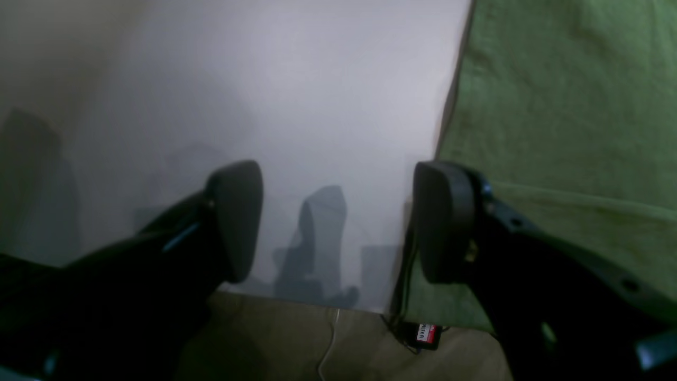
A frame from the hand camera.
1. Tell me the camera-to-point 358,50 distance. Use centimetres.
18.0
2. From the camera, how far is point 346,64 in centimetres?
18.2
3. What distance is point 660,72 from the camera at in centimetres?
18.1
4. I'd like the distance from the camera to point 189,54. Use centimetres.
18.2
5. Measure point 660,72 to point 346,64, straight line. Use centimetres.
20.3
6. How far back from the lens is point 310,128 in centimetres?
18.8
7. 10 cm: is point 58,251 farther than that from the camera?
yep
